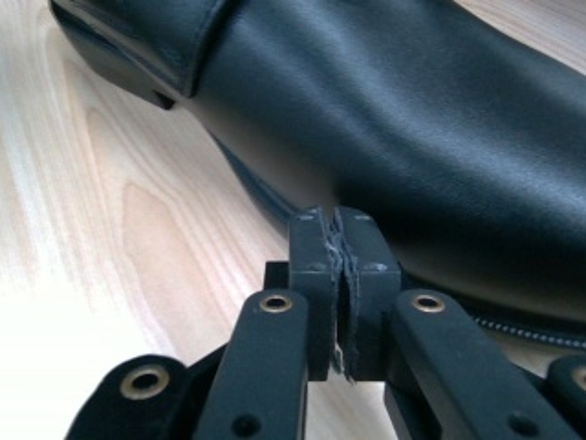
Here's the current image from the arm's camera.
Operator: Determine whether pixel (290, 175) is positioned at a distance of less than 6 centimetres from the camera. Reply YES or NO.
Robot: NO
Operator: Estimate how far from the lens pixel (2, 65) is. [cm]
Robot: Roughly 23.9 centimetres.
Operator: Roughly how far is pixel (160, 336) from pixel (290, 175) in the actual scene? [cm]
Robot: About 7.7 centimetres apart.
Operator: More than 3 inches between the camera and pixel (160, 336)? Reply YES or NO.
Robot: YES
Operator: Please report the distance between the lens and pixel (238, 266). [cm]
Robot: Depth: 14.5 centimetres.
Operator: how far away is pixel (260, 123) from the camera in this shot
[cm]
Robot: Close to 10.0 centimetres.
